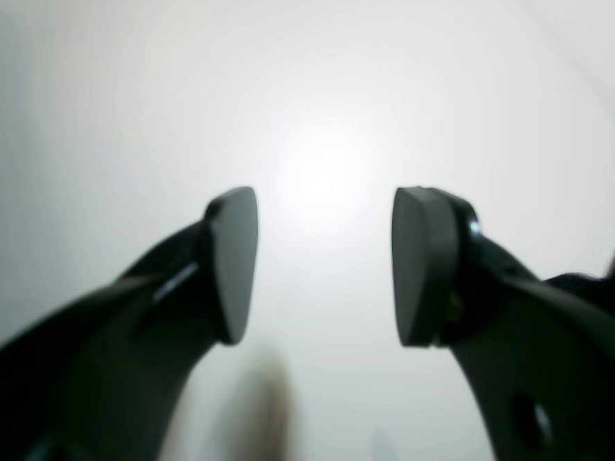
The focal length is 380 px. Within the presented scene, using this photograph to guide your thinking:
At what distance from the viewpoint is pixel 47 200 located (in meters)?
0.211

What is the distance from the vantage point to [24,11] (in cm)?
22.8

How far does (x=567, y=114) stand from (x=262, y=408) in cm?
29.7

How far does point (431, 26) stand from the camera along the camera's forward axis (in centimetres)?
27.7

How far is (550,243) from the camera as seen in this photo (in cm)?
24.1

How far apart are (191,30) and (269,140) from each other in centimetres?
8.7

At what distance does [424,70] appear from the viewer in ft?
0.877

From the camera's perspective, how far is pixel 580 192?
0.257 m

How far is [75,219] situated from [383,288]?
0.176m

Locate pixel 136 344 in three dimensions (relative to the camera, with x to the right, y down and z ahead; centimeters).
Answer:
(-3.0, 2.0, 6.7)

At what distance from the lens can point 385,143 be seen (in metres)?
0.248

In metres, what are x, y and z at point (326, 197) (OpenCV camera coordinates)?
(0.012, -0.021, 0.231)

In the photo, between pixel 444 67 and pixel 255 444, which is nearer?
pixel 255 444

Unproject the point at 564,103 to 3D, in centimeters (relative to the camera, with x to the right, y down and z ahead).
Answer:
(19.8, -9.8, 27.8)

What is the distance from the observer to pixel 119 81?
0.755 ft

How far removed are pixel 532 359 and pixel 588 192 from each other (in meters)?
0.257

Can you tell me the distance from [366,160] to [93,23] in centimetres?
18.5

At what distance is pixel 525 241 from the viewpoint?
0.239 metres

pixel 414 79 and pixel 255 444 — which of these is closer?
pixel 255 444

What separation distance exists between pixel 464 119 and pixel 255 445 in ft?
0.803
